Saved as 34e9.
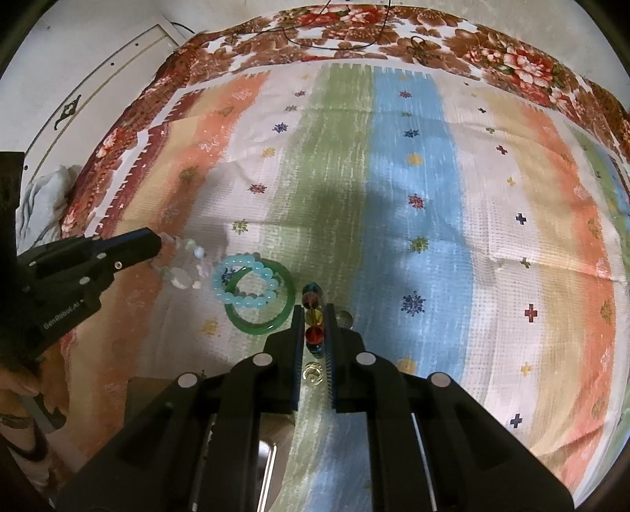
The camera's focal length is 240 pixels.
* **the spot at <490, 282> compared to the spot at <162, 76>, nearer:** The spot at <490, 282>
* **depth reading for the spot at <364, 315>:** 211 millimetres
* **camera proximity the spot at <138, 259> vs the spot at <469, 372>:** The spot at <138, 259>
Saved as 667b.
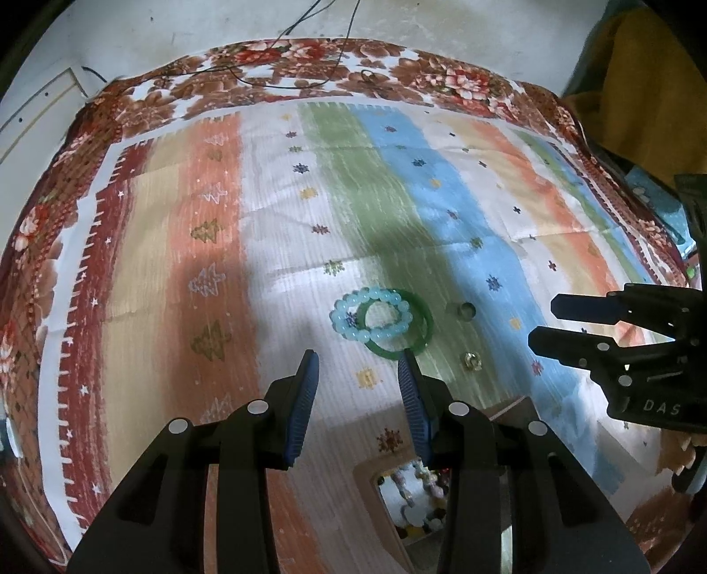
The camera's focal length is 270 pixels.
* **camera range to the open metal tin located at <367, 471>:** 189 millimetres
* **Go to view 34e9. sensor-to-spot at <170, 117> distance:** 437 millimetres
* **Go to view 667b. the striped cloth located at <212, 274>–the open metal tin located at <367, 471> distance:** 239 millimetres
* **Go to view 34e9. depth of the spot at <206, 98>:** 431 millimetres
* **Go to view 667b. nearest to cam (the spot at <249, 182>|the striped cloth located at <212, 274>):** The striped cloth located at <212, 274>
